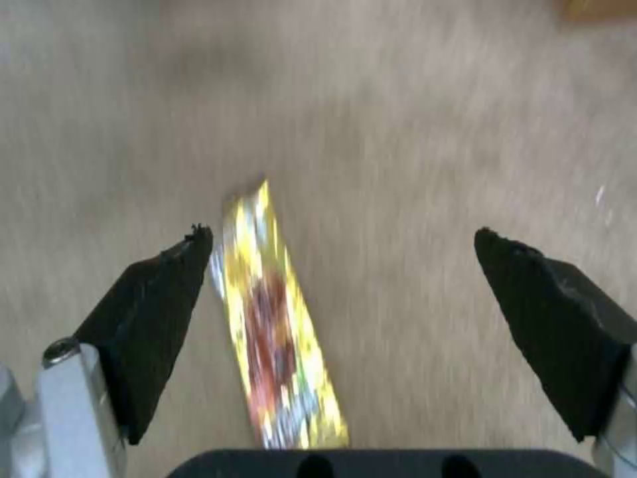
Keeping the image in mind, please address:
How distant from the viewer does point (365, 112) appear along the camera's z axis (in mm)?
436

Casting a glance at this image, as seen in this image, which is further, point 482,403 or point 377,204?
point 377,204

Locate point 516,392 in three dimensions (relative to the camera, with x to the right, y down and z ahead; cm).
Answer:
(20.3, 11.7, 32.7)

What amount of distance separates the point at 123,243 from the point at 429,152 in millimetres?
370

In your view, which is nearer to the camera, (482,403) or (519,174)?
(482,403)

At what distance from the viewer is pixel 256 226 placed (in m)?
0.33

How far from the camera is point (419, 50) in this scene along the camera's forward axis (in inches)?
20.03

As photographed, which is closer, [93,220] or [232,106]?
[93,220]

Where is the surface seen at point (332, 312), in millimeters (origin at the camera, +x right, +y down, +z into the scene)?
(13, 54, 324)

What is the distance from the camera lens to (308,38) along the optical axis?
470 mm

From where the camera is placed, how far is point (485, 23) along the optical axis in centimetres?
57.2

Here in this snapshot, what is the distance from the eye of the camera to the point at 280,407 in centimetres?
27.6

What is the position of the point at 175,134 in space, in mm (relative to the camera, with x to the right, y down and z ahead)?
(-165, -91, 368)

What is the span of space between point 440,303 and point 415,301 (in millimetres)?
29

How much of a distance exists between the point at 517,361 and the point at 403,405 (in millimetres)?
139

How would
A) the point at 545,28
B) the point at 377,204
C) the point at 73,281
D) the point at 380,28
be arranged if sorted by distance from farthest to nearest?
the point at 545,28
the point at 380,28
the point at 377,204
the point at 73,281

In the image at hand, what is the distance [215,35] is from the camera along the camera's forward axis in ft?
1.44

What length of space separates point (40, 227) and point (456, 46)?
1.931 ft

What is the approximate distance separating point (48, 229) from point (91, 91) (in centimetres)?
13.8

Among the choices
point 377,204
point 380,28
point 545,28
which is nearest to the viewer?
point 377,204

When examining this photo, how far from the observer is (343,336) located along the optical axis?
31.7cm

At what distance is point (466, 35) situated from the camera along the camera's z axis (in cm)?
54.8

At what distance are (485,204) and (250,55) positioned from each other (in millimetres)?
345
